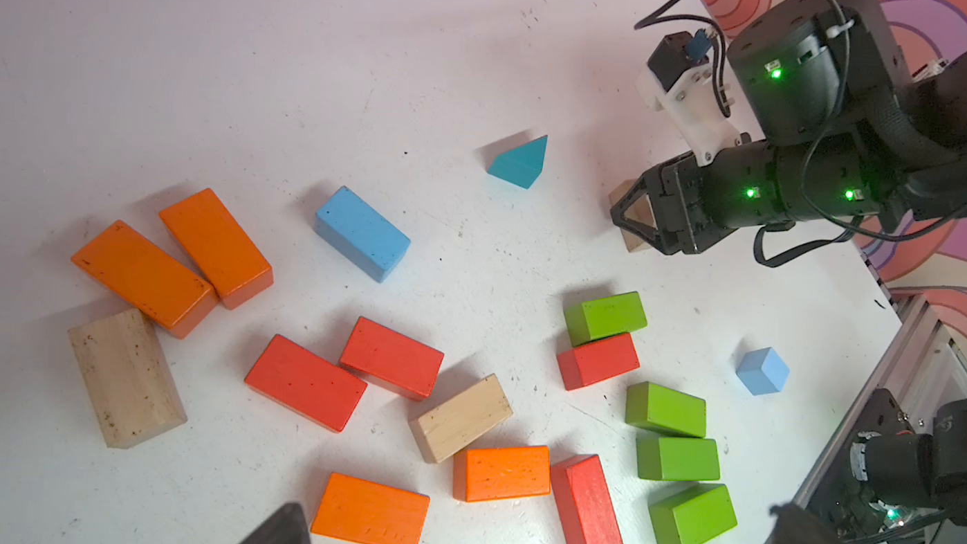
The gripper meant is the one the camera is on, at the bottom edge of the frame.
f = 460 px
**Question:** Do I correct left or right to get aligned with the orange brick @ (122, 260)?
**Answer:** Left

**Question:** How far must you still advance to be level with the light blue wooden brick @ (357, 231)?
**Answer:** 22.9 cm

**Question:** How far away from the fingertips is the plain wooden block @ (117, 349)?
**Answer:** 25.3 cm

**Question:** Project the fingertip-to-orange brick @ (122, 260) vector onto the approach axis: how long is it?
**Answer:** 16.0 cm

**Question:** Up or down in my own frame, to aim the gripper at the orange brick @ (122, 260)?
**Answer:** Down

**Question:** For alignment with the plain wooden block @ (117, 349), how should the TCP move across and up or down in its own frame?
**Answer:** Left: 21.0 cm / down: 5.4 cm

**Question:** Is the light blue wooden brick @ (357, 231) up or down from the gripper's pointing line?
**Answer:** Down

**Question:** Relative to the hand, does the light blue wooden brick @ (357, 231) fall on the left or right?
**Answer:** Left

